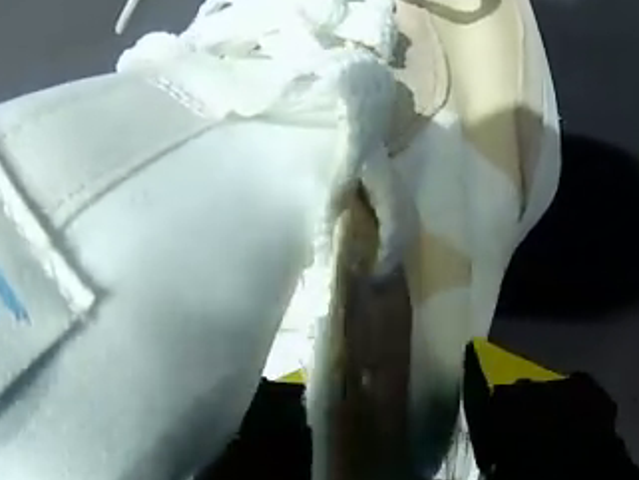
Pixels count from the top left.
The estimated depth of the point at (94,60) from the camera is 26 centimetres.
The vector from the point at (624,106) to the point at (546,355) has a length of 10 centimetres.
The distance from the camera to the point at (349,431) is 9 centimetres.
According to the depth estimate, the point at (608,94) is 12 centimetres from the camera.
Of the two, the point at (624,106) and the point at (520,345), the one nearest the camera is the point at (624,106).
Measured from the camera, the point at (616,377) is 13 centimetres away.
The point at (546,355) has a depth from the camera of 14 centimetres.
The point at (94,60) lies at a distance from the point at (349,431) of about 29 centimetres.
